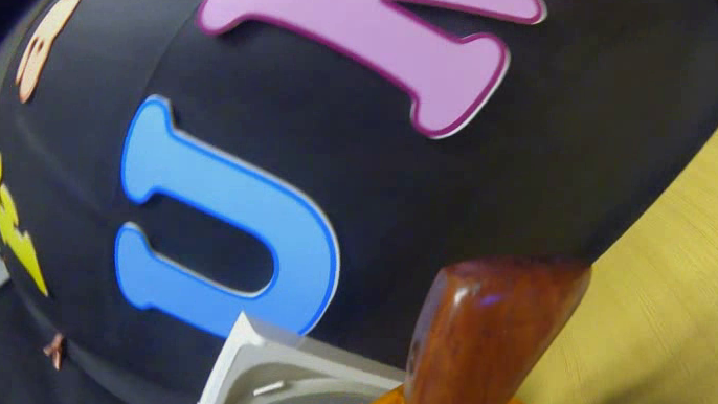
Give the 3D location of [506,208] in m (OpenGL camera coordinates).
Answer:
(0.155, -0.006, -0.332)

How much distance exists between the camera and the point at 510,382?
58 millimetres

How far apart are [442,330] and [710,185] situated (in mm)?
496

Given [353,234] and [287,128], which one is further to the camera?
[353,234]

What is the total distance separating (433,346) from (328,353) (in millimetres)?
174

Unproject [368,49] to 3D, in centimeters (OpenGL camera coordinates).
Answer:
(0.2, 14.3, -25.4)

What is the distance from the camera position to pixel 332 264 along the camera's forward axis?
1.161ft

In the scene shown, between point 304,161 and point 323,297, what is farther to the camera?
point 323,297

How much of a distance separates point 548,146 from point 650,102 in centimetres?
16.2

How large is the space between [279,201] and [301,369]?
0.596 ft

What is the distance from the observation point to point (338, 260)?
351 mm

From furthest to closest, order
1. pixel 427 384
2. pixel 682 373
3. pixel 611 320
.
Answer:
1. pixel 611 320
2. pixel 682 373
3. pixel 427 384

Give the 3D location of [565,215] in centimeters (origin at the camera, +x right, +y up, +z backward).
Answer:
(24.3, -1.3, -34.3)

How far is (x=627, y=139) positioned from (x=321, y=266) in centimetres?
38.8

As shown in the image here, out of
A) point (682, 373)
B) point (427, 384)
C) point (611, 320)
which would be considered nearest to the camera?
point (427, 384)

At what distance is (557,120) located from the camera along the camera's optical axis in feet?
0.93

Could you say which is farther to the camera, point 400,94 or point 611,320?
point 611,320

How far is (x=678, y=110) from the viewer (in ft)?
0.88

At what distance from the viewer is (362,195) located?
1.046 ft

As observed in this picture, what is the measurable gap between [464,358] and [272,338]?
159mm

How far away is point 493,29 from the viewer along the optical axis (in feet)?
0.79

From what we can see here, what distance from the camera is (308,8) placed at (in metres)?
0.24

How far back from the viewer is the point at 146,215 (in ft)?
1.07
